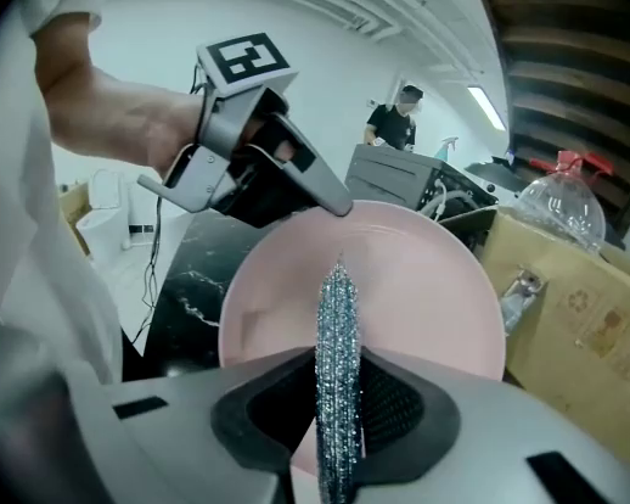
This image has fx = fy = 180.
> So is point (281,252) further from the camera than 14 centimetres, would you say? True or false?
True.
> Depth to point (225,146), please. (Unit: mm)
Close to 116 millimetres.
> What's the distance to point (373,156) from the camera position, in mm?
Roughly 734 millimetres from the viewpoint.
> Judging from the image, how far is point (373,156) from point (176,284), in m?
About 0.821 metres apart.
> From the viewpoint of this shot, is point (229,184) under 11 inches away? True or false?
True.
